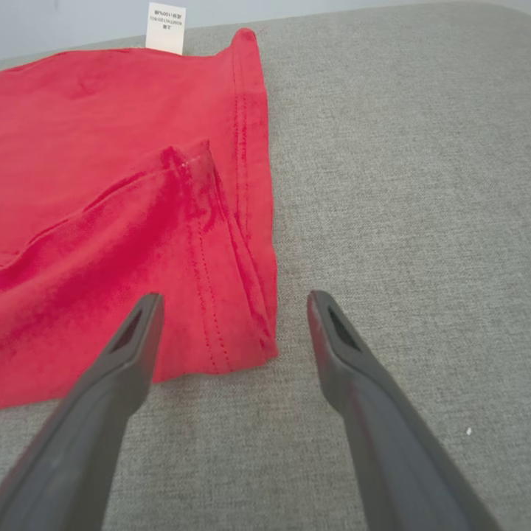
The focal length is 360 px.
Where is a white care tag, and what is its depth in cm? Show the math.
Location: (169, 28)
Edge pixels: (147, 26), (183, 30)
Size in the image = √((183 - 147)² + (30 - 26)²) = 36 px
Real size ≈ 2.6 cm
Depth = focal length × real size / size in the image = 360 × 2.6 / 36 = 26.0 cm
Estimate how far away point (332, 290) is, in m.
0.14
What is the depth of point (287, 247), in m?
0.16
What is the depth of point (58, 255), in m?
0.15
